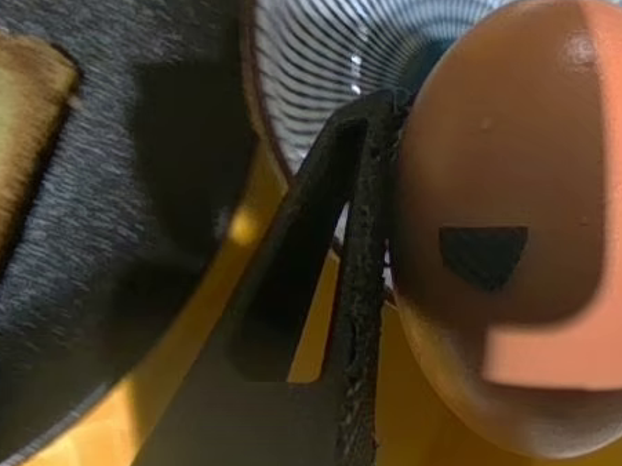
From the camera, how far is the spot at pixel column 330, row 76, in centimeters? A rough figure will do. Looks like 17 cm.
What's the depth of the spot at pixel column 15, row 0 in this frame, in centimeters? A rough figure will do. I'd say 19 cm.
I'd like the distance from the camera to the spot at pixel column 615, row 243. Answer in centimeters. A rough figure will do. Roughly 9 cm.
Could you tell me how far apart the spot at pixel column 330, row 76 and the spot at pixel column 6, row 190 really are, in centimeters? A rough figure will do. Looks like 6 cm.
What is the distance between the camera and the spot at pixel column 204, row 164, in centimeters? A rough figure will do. Somewhere near 19 cm.
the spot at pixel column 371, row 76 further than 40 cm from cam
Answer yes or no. no
